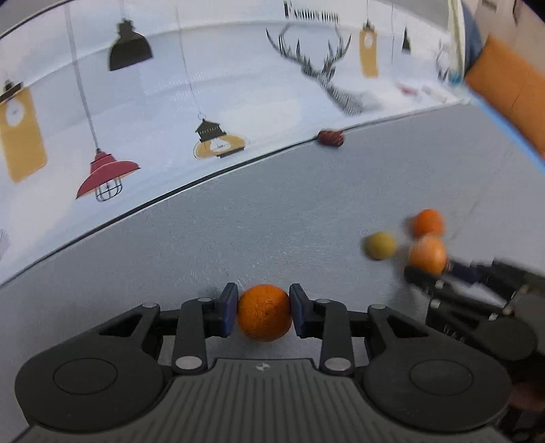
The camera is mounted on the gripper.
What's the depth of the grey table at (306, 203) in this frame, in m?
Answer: 0.244m
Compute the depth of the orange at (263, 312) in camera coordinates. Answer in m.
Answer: 0.130m
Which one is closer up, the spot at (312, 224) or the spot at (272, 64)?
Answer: the spot at (312, 224)
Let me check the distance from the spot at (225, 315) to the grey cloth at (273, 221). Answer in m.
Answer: 0.138m
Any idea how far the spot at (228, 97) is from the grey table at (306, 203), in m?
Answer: 0.189m
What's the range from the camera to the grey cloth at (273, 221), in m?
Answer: 0.229m
